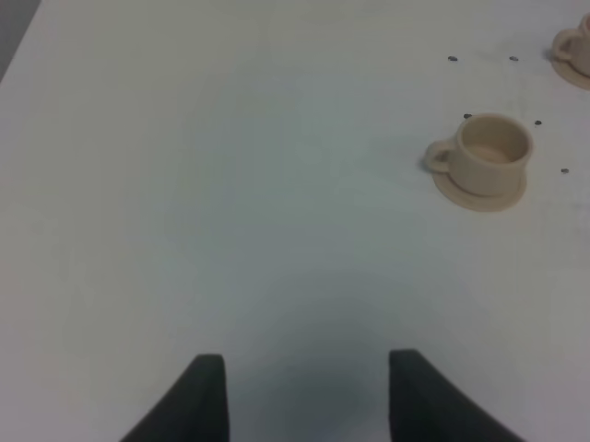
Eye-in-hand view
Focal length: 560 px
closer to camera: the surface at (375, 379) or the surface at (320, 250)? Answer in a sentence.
The nearer to the camera, of the surface at (375, 379) and the surface at (320, 250), is the surface at (375, 379).
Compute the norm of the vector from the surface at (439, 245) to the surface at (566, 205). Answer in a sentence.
The 3D distance between the surface at (439, 245) and the surface at (566, 205) comes to 3.9 inches.
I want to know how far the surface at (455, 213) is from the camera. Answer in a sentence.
The image puts the surface at (455, 213) at a depth of 15.2 inches.
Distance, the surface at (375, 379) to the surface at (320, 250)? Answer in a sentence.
Measured in 3D, the distance from the surface at (375, 379) to the surface at (320, 250) is 3.6 inches.
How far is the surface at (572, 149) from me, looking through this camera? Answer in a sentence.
The surface at (572, 149) appears at a camera distance of 16.6 inches.
